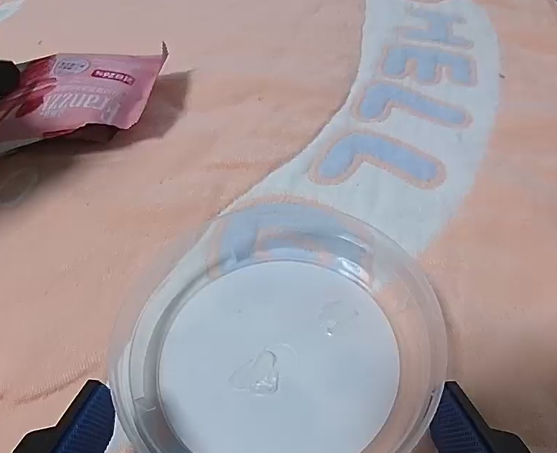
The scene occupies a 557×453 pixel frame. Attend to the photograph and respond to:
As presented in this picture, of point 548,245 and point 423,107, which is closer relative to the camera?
point 548,245

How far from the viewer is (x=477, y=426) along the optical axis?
0.276ft

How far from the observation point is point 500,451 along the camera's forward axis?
7.4 cm

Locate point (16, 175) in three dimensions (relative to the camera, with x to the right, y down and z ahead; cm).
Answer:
(-13.1, -2.8, 19.5)

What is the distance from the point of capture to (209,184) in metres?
0.177

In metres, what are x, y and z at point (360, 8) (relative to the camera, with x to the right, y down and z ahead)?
(0.058, -0.155, 0.284)

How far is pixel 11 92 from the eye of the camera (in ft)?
0.641

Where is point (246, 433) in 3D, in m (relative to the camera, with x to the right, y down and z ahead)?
(-0.009, 0.057, 0.114)

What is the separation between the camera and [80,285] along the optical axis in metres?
0.150

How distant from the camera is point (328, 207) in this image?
0.542 ft

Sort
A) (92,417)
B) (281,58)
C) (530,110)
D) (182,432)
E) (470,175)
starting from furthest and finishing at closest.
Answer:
(281,58) > (530,110) > (470,175) > (182,432) > (92,417)

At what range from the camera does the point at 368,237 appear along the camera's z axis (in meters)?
0.155

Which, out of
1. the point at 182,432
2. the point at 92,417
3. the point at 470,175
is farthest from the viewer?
the point at 470,175

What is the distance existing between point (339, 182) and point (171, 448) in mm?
115

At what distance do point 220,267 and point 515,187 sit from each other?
123 mm

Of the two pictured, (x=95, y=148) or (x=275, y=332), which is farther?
(x=95, y=148)

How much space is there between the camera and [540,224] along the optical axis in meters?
0.151

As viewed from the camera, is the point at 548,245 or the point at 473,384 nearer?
the point at 473,384

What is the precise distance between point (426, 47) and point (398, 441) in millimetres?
226

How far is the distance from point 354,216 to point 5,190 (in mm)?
165

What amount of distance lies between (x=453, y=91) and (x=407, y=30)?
7.5 centimetres

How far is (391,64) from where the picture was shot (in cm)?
23.3

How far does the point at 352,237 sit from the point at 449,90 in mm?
116
